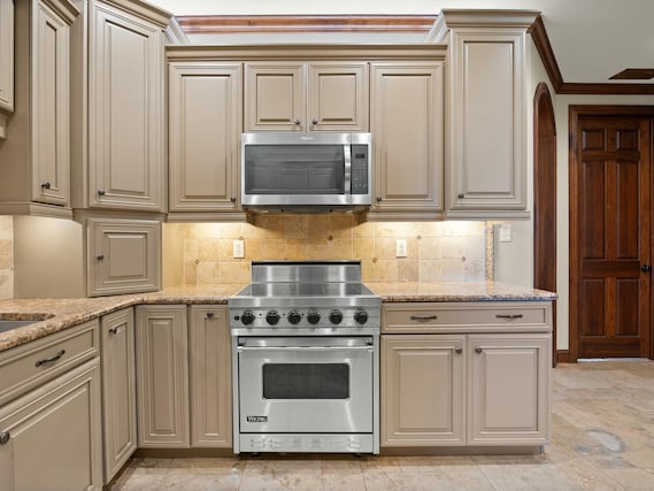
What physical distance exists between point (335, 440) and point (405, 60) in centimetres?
224

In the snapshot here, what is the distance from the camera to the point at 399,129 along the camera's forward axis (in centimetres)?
248

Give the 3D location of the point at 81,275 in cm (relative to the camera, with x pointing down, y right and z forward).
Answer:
(15, -126, 203)

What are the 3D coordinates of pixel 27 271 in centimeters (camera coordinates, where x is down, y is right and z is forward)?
(14, -155, 203)

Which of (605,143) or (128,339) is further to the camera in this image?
(605,143)

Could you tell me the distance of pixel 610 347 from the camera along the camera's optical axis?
4.04 m

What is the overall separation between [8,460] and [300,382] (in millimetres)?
1254

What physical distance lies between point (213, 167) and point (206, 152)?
3.9 inches

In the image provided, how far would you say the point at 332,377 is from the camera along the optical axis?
2.15 m

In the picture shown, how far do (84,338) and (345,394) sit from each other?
1288 millimetres

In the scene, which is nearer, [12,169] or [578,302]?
[12,169]

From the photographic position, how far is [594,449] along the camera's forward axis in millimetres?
2353

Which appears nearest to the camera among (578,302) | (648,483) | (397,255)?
(648,483)

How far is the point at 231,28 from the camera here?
282 centimetres

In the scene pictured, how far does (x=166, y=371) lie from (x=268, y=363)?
0.55 m

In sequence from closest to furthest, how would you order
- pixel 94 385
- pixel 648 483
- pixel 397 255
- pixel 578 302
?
pixel 94 385 → pixel 648 483 → pixel 397 255 → pixel 578 302

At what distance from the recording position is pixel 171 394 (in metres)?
2.12

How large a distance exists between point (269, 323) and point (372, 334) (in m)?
0.55

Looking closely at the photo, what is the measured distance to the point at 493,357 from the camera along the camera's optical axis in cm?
219

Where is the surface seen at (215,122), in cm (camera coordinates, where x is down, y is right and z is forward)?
(-75, -68, 244)

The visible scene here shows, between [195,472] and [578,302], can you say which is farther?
[578,302]

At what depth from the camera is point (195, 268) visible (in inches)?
109

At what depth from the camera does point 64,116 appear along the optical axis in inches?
77.1
